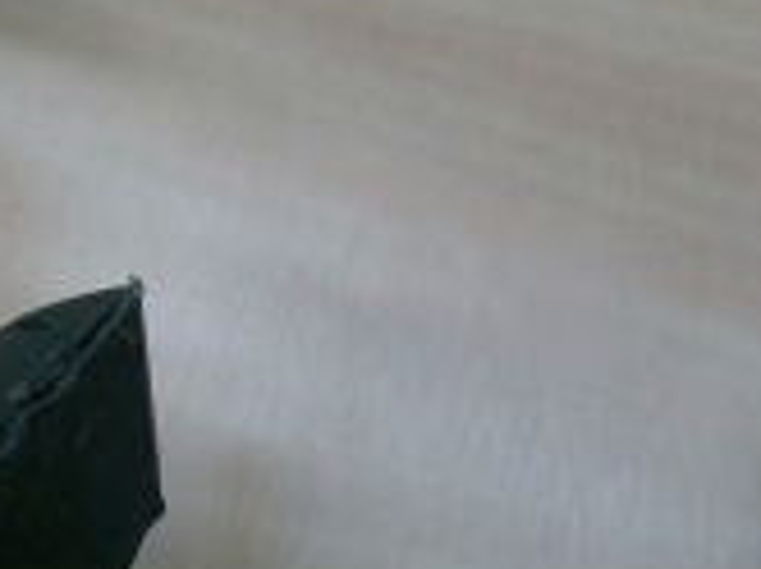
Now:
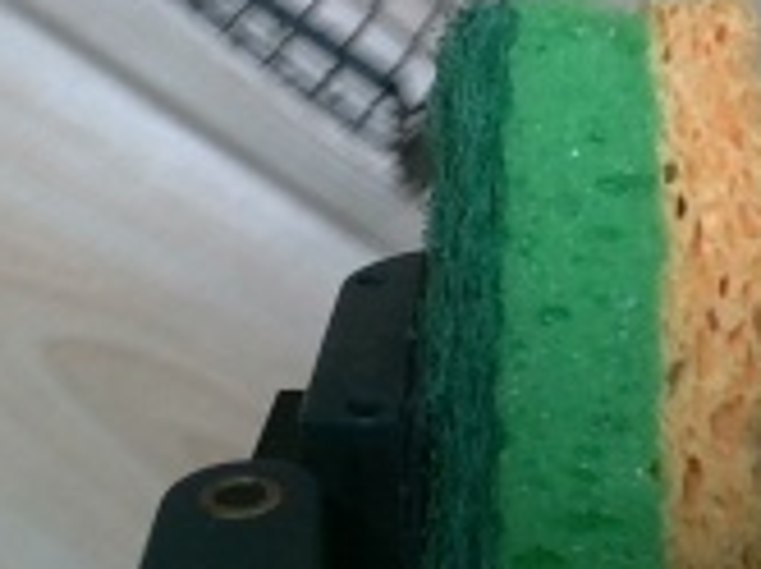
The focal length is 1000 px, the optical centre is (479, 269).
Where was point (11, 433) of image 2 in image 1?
out of view
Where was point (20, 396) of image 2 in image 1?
out of view
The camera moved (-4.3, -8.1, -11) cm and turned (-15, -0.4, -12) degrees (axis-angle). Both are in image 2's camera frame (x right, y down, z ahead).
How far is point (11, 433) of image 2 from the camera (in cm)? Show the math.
Same point in image 1: out of view, so can't triangulate
Estimated depth ≈ 22.3 cm
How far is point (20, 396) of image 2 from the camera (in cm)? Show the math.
Same point in image 1: out of view, so can't triangulate
Estimated depth ≈ 22.4 cm
